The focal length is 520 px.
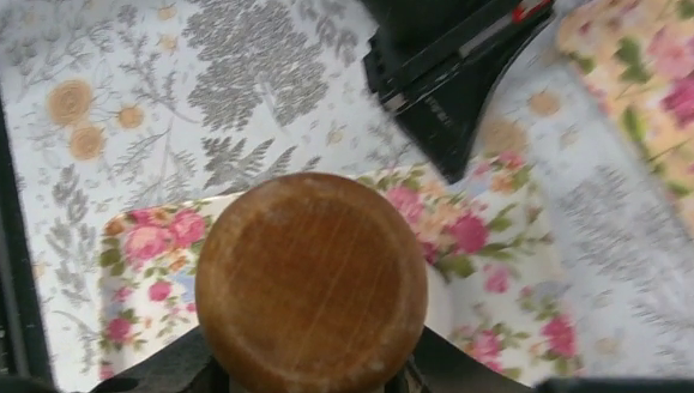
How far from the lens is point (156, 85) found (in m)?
0.40

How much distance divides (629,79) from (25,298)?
45.2 cm

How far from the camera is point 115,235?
1.177 ft

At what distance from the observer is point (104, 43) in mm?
416

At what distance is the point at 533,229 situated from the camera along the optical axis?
339 mm

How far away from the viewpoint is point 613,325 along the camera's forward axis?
1.057 ft

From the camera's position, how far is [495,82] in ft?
0.97

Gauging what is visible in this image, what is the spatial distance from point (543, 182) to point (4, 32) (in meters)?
0.45

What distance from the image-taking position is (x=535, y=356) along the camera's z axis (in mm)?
317

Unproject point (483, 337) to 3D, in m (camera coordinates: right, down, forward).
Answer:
(0.084, 0.088, 0.322)

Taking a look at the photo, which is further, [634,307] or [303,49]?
[303,49]

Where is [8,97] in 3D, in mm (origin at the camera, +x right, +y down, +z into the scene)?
(-276, -81, 408)

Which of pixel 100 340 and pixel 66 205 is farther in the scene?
pixel 66 205

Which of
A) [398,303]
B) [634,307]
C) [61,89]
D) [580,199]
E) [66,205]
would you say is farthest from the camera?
[61,89]

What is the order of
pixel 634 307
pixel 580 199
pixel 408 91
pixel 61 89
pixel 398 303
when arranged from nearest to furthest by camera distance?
1. pixel 398 303
2. pixel 408 91
3. pixel 634 307
4. pixel 580 199
5. pixel 61 89

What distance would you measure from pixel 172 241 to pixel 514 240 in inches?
9.11

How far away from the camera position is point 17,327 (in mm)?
351

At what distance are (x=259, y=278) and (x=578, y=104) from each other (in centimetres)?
34.6

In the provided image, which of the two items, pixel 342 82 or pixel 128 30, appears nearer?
pixel 342 82

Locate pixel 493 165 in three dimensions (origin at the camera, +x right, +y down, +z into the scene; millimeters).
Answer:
(95, -20, 349)

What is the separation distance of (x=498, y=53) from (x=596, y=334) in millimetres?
180

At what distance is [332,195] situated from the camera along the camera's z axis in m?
0.08
